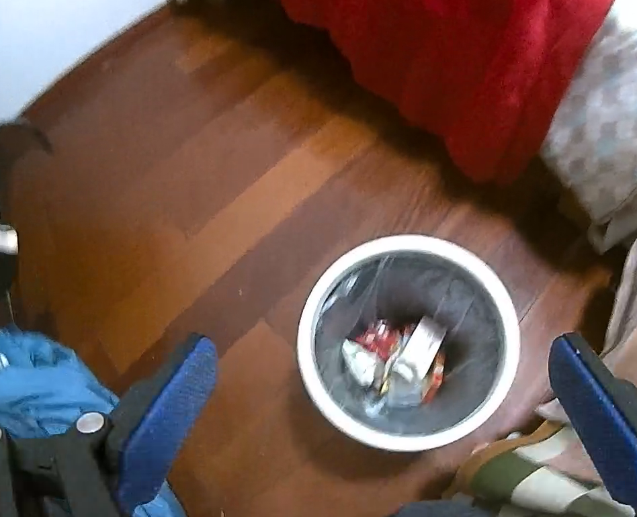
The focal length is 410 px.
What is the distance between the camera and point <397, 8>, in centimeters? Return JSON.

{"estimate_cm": 61}

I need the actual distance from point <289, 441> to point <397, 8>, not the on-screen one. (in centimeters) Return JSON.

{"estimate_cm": 77}

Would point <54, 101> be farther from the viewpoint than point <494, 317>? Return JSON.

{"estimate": true}

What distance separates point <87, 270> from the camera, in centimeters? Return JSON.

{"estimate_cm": 85}

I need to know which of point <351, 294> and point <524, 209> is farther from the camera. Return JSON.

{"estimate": "point <524, 209>"}

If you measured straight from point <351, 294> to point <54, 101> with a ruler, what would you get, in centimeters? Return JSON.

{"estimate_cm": 130}

